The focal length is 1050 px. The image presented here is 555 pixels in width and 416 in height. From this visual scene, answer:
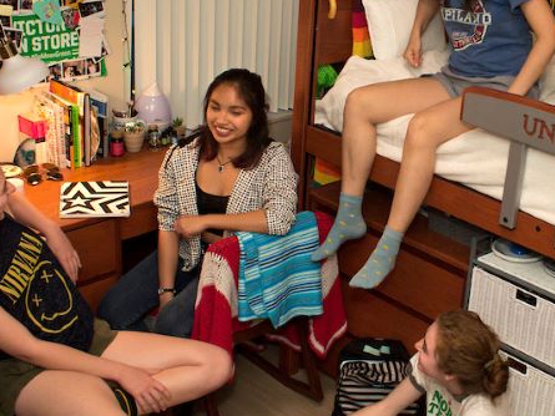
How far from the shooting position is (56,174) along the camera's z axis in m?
3.34

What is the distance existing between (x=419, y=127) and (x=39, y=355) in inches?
44.1

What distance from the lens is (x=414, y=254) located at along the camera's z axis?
3.02 metres

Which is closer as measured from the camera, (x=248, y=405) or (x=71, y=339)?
(x=71, y=339)

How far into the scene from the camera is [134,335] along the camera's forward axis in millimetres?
2818

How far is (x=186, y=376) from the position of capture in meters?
2.73

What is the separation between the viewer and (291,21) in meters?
4.02

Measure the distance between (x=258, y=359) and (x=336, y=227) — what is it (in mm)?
642

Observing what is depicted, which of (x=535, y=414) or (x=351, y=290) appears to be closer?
(x=535, y=414)

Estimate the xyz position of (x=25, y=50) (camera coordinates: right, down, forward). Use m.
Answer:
(-0.77, -0.49, 3.34)

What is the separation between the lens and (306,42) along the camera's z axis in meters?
3.24

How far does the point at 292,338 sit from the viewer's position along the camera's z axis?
3.28 m

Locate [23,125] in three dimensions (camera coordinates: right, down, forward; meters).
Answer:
(-0.78, -0.26, 3.39)

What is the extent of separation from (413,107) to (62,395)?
4.06 feet

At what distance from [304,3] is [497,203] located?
0.91 meters

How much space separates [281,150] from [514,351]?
35.2 inches

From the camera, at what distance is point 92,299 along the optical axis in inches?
126

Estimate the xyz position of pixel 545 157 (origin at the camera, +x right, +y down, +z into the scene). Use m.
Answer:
(0.68, -0.13, 2.59)

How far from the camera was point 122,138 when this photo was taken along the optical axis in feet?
11.7

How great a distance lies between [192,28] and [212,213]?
925mm
